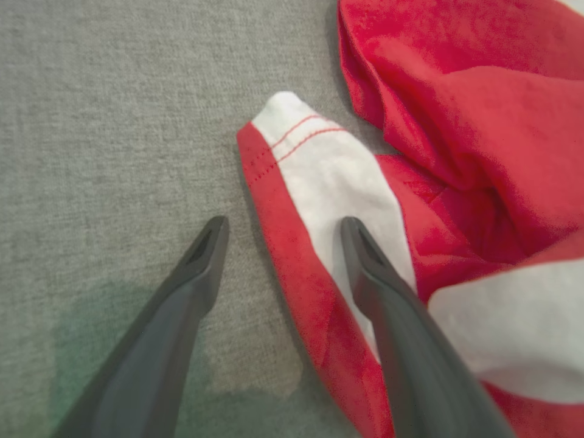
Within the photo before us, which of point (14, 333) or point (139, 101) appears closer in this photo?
point (14, 333)

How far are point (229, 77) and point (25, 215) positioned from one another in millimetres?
75

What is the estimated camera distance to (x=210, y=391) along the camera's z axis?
82mm

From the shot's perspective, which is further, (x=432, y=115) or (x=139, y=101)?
(x=432, y=115)

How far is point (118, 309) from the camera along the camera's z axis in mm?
75

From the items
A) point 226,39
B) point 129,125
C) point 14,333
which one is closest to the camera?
point 14,333

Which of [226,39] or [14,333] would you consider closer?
[14,333]

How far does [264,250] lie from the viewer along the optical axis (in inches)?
3.85

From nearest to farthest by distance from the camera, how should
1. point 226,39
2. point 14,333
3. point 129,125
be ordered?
point 14,333 < point 129,125 < point 226,39

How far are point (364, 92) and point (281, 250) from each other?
0.075 metres

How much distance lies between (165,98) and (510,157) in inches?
4.56

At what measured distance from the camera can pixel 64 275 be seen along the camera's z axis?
0.072 m

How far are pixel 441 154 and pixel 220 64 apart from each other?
0.091 m

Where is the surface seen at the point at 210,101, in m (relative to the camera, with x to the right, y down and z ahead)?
(-0.027, -0.040, 0.098)

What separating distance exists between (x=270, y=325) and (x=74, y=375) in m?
0.053

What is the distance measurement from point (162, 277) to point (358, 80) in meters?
0.104

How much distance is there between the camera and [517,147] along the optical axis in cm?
10.2

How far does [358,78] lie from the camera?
120 mm

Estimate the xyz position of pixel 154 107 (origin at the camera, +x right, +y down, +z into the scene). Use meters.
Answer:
(-0.043, -0.035, 0.090)

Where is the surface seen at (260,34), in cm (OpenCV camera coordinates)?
(-1.2, -7.3, 11.4)

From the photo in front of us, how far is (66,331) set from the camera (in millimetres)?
70

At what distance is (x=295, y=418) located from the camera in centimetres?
9.1

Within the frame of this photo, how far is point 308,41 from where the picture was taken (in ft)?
0.408
